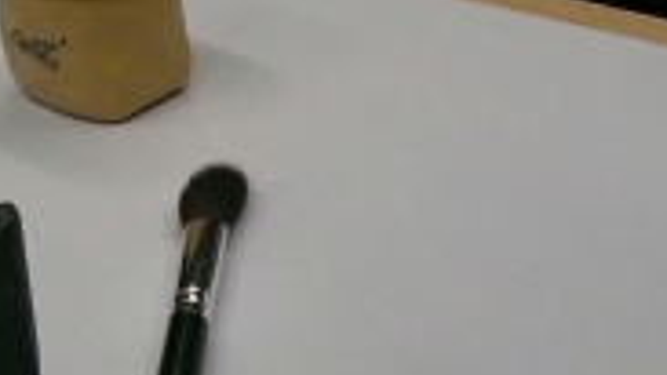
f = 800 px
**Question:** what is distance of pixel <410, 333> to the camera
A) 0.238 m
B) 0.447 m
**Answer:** A

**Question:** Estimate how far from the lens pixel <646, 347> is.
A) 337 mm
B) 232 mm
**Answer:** B

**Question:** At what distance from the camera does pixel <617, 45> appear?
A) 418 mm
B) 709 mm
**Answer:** A

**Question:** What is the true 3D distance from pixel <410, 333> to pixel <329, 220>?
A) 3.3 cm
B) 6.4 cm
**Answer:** B

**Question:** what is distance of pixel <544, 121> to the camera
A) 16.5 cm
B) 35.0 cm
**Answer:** B

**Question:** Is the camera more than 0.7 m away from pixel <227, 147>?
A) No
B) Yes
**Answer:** A

